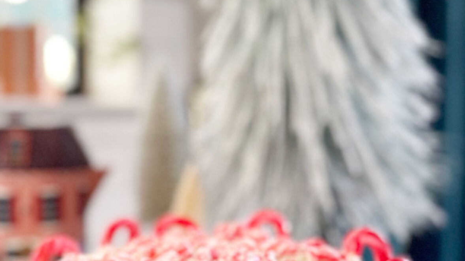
Prompt: Report the depth value at the cone-shaped tree decoration near (159, 152). (Unit: cm) Return JSON.
Response: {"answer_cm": 119.7}

